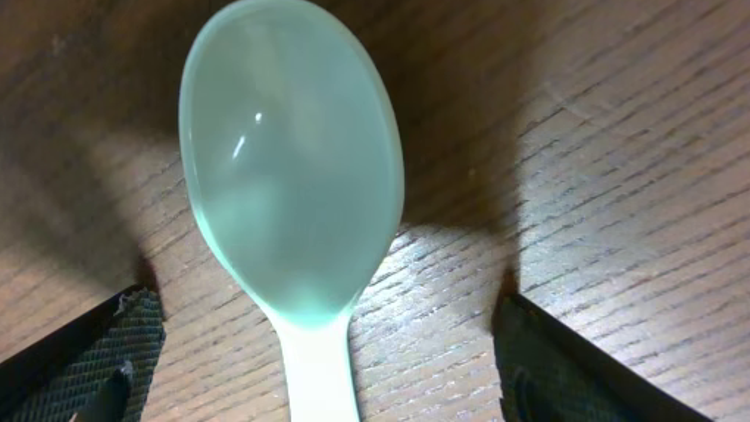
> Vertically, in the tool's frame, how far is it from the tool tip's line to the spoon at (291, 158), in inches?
I'd say 1.6 inches up.
